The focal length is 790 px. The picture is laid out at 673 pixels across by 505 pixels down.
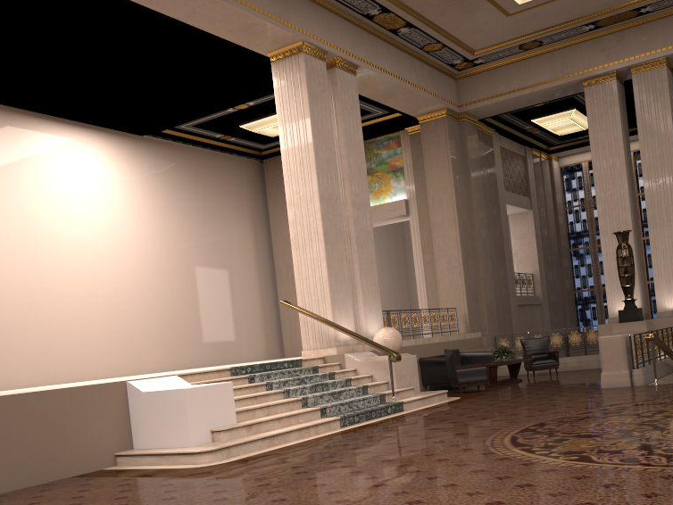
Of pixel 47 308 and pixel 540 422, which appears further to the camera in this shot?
pixel 47 308

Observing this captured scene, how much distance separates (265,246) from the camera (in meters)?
21.6

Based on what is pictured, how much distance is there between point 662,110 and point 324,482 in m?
13.6

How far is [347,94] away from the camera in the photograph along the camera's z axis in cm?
1510

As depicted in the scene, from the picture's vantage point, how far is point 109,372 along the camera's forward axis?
53.7 ft

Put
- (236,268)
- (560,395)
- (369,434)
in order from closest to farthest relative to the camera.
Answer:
1. (369,434)
2. (560,395)
3. (236,268)

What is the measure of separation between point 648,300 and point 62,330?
17.0 metres

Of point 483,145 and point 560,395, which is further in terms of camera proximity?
point 483,145

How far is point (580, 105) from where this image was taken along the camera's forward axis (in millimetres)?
20428

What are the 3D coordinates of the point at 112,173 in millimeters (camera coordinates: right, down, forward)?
(-4851, -1679, 17432)

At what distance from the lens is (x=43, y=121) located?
16184 millimetres

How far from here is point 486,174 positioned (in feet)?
66.9

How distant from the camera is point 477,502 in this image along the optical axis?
15.8 feet

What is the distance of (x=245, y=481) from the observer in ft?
22.0

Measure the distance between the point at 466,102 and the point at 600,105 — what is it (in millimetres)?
3113

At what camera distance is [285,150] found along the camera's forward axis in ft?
46.5

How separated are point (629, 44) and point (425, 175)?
5155 millimetres

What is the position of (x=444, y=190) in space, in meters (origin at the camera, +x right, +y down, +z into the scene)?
(2.53, -1.44, 18.76)

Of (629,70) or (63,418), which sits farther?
(629,70)

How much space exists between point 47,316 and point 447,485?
38.7ft

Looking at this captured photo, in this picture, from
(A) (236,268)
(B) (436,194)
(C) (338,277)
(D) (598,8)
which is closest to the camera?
(C) (338,277)

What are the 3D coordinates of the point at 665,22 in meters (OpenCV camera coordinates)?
(6.78, -4.69, 16.82)

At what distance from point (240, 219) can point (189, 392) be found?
12.4 meters
